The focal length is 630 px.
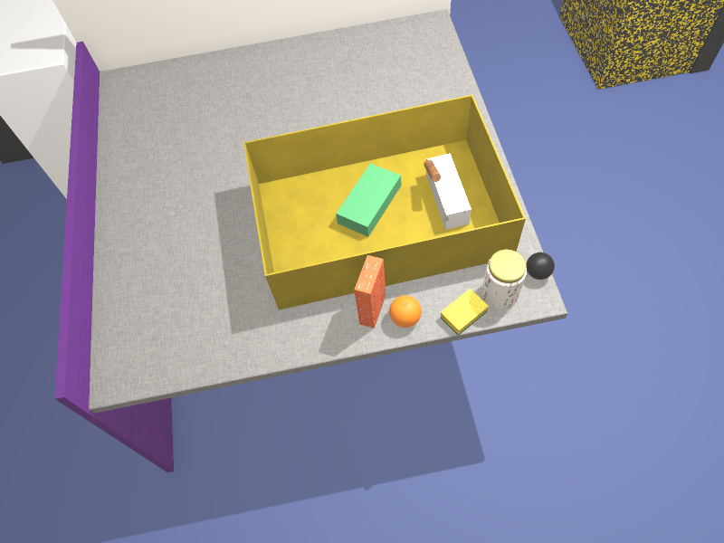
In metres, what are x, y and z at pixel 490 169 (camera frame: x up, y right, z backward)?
(0.258, 0.326, -1.586)

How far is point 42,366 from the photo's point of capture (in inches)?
85.00

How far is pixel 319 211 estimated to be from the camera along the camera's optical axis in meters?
1.668

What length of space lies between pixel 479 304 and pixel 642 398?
2.797 ft

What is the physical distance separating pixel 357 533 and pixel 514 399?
636 mm

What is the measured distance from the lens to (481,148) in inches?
64.29

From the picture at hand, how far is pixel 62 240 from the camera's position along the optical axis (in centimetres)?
241.9

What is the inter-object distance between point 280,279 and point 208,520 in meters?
0.907

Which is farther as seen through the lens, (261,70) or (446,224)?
(261,70)

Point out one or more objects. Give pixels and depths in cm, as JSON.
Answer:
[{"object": "sponge", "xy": [464, 311], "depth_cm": 146.5}, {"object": "ball", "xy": [540, 265], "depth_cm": 147.7}, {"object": "jar", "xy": [504, 279], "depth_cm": 138.0}, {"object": "box", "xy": [368, 199], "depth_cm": 161.9}]

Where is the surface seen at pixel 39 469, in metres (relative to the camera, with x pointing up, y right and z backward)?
(-0.626, -1.021, -1.984)

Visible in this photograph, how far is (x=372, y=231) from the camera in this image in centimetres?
162.6

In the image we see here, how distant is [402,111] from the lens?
63.28 inches

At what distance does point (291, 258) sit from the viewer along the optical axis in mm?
1601

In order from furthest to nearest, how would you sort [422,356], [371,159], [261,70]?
1. [422,356]
2. [261,70]
3. [371,159]

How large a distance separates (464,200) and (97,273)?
0.960 meters

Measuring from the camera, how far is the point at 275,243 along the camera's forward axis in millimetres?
1626

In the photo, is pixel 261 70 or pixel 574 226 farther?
pixel 574 226
